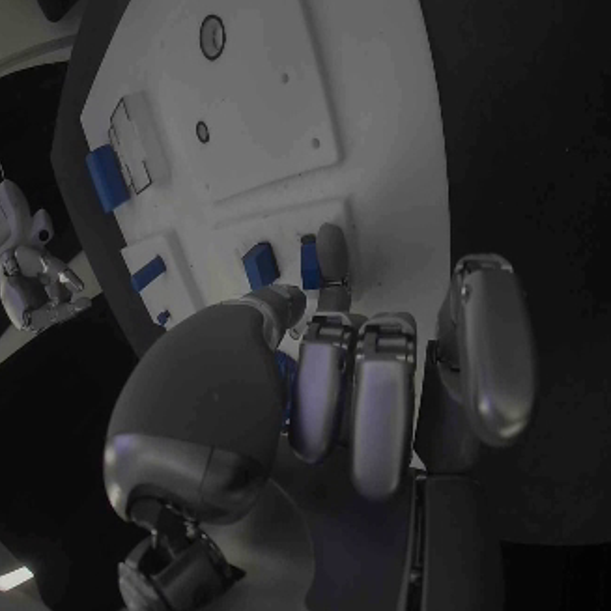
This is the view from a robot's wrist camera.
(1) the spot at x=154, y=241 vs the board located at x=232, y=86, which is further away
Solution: spot at x=154, y=241
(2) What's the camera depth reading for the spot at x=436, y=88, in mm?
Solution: 90
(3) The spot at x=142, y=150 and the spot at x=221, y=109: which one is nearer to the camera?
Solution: spot at x=221, y=109
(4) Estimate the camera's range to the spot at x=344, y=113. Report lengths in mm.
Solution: 115
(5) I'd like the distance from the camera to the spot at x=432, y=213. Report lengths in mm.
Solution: 119
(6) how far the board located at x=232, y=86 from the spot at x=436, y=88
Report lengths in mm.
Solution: 111
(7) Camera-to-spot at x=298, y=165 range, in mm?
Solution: 133
